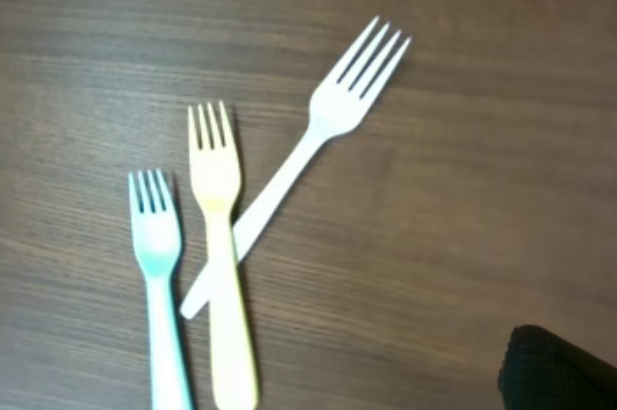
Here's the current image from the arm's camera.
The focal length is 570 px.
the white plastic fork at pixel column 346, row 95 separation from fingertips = 21.2 cm
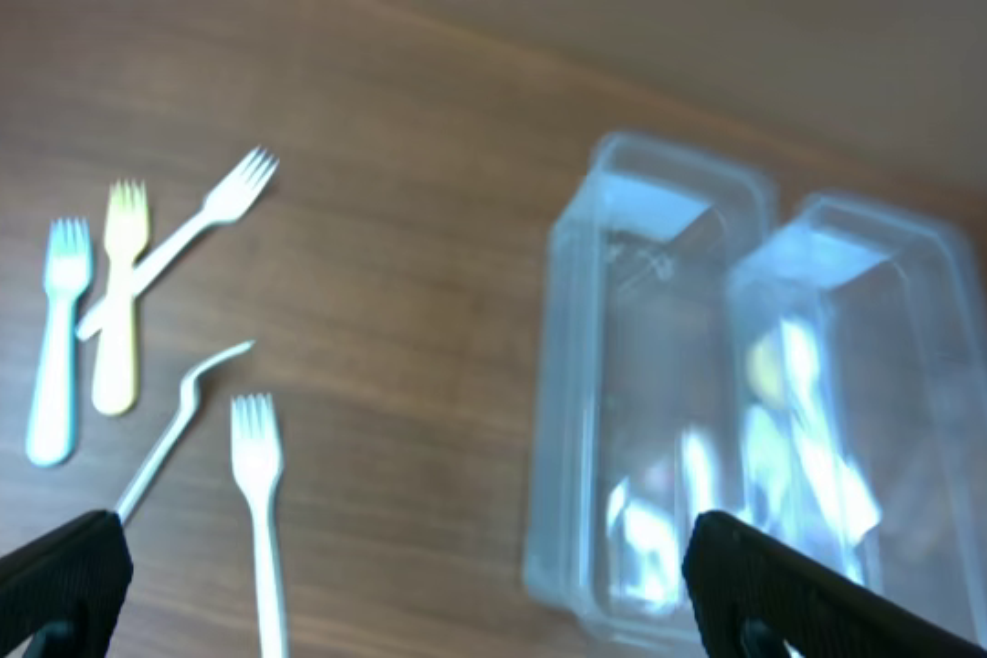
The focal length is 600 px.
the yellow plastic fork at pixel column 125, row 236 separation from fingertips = 37.7 cm
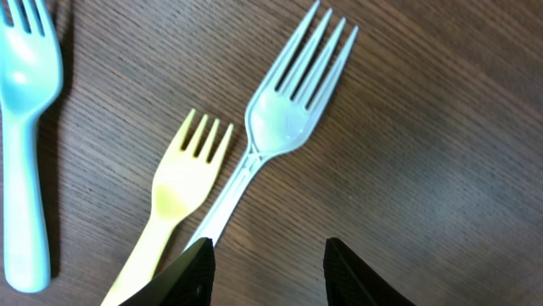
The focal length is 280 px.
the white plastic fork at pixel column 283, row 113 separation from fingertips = 5.7 cm
